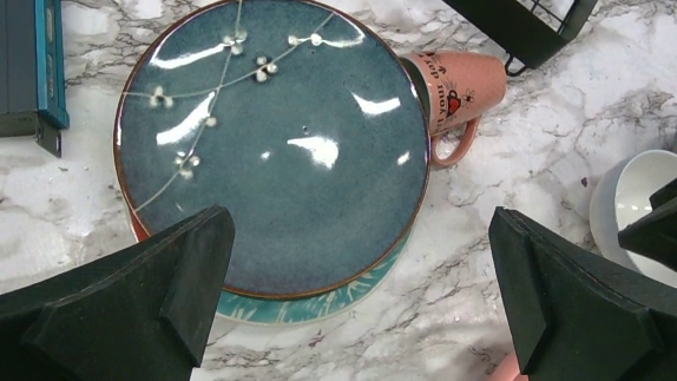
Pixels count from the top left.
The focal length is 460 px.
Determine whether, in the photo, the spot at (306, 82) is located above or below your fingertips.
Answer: above
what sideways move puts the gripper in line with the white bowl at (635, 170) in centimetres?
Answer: right: 23.7
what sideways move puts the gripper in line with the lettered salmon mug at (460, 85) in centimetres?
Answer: right: 6.8
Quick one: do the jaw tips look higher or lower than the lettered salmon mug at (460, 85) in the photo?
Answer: lower
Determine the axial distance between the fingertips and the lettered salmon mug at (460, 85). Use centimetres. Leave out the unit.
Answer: 19.3
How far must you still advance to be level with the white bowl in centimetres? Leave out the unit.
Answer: 18.0
